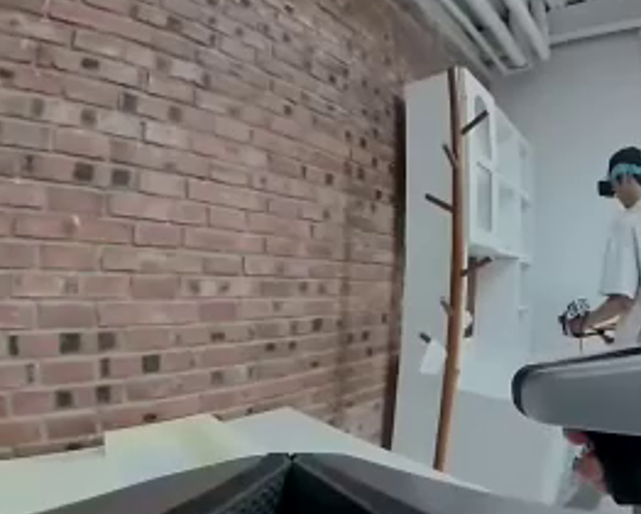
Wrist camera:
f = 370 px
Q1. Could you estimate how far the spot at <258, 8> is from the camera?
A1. 0.97 m

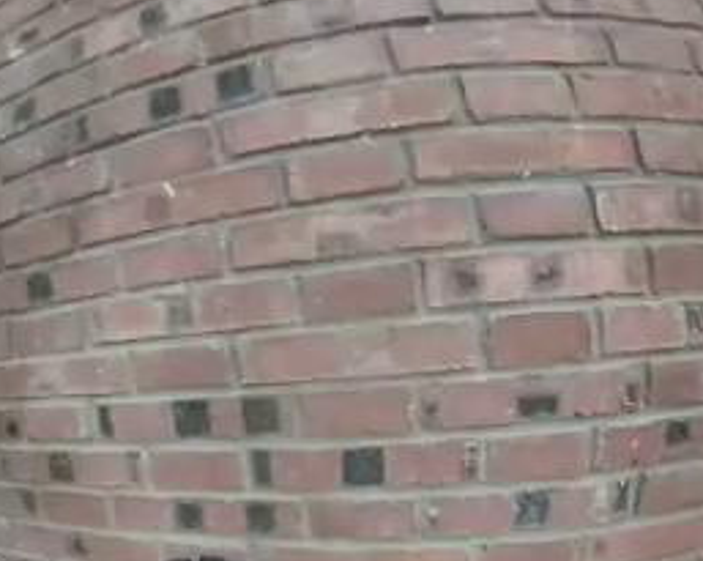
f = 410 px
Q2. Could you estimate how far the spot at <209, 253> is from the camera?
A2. 0.40 m

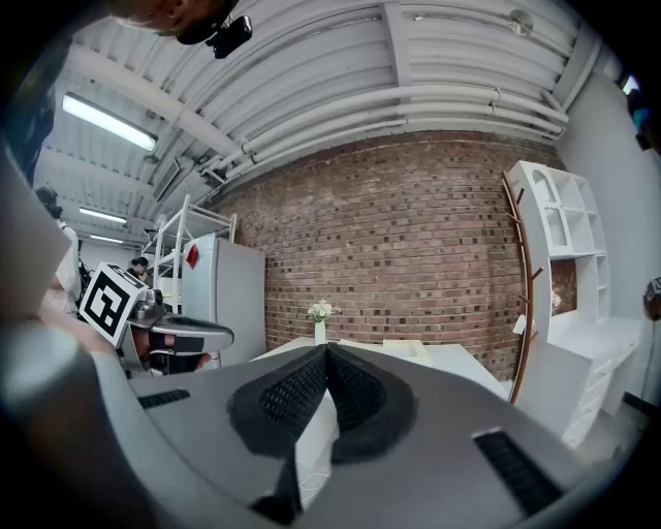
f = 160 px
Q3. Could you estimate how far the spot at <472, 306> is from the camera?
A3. 0.82 m

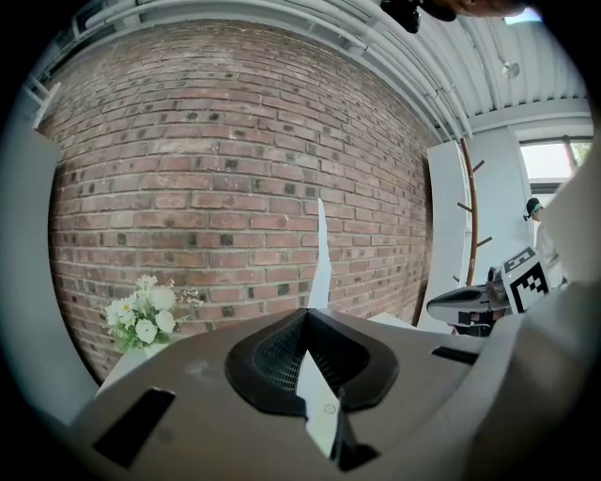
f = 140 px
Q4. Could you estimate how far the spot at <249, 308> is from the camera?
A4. 0.43 m

